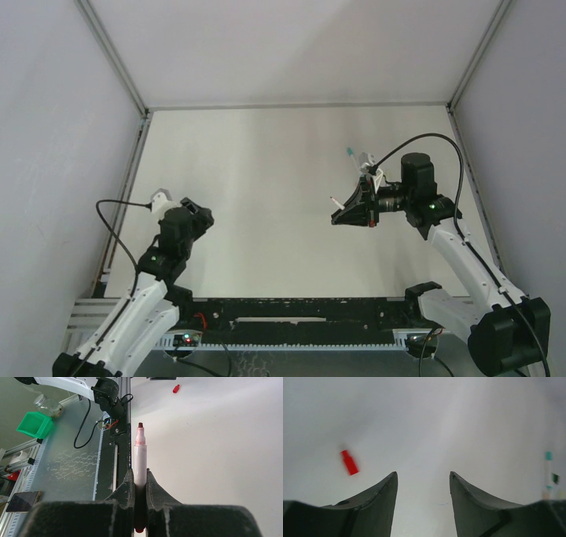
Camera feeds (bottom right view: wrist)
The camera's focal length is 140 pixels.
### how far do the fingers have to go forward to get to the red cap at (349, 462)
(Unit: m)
0.03 meters

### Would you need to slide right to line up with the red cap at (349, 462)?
no

